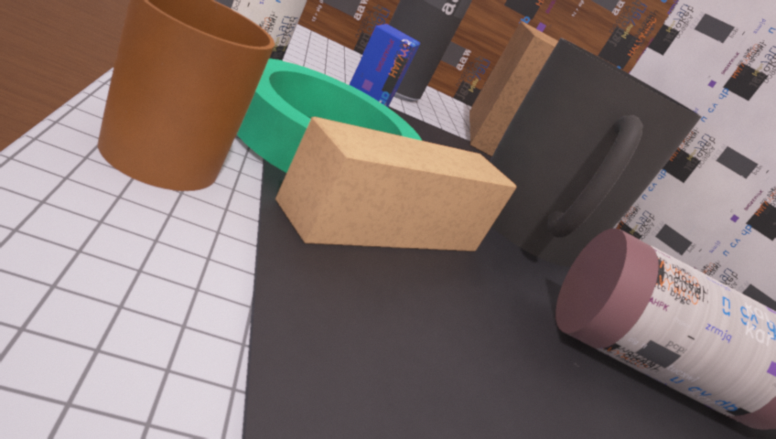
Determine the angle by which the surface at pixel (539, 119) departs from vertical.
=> 1°
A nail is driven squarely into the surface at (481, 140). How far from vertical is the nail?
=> 90°
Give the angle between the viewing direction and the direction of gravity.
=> 66°
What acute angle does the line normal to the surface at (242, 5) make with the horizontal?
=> 0°
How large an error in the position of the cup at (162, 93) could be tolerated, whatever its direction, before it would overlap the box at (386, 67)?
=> 138 mm
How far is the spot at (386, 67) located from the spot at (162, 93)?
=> 189 mm
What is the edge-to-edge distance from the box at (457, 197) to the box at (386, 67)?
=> 98 mm
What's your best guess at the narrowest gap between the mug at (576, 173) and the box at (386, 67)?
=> 74 mm
